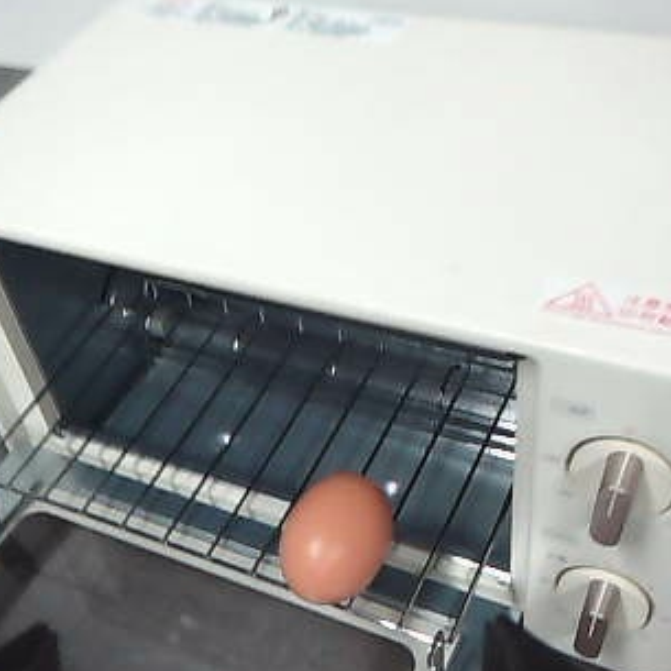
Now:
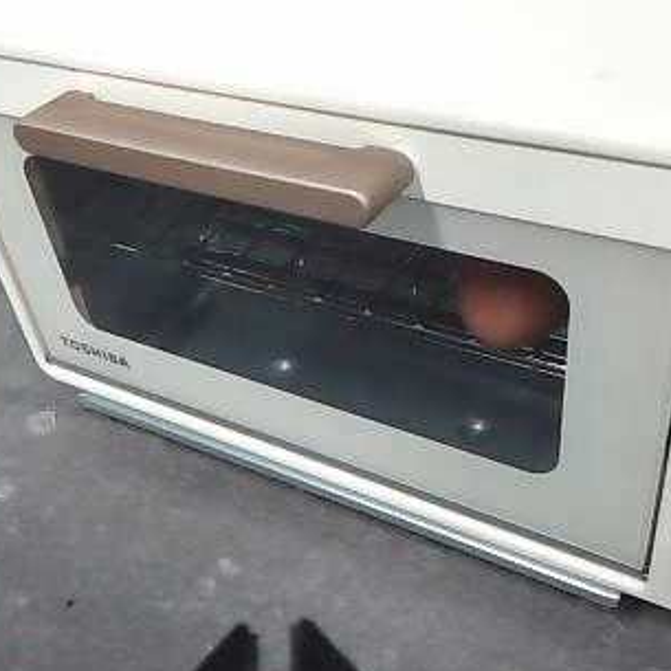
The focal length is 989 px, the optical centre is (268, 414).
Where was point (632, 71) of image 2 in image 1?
[477, 262]
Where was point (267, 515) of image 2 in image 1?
[219, 574]
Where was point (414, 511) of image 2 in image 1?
hidden
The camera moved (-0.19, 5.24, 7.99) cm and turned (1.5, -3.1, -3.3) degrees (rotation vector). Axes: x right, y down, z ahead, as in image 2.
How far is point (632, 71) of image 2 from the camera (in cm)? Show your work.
Same point in image 1: (477, 262)
Lens distortion: small
Without the rotation = (477, 262) rotated by (-1.5, 3.1, 3.3) degrees = (541, 300)
Parallax in y = 300 - 71 = 229 px
Pixels from centre = 300 - 414 = -114 px
Depth = (focal length × move down - pixels from centre × move ahead) / parallax = (989 × 5.24 - (-114) × 7.99) / 229 = (5182.36 - (-910.86)) / 229 = 6093.22 / 229 = 26.6 cm
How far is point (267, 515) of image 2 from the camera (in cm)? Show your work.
Same point in image 1: (219, 574)
Lens distortion: small
Without the rotation = (219, 574) rotated by (-1.5, 3.1, 3.3) degrees = (263, 599)
Parallax in y = 599 - 515 = 84 px
Pixels from centre = 599 - 414 = 185 px
Depth = (focal length × move down - pixels from centre × move ahead) / parallax = (989 × 5.24 - 185 × 7.99) / 84 = (5182.36 - 1478.15) / 84 = 3704.21 / 84 = 44.1 cm
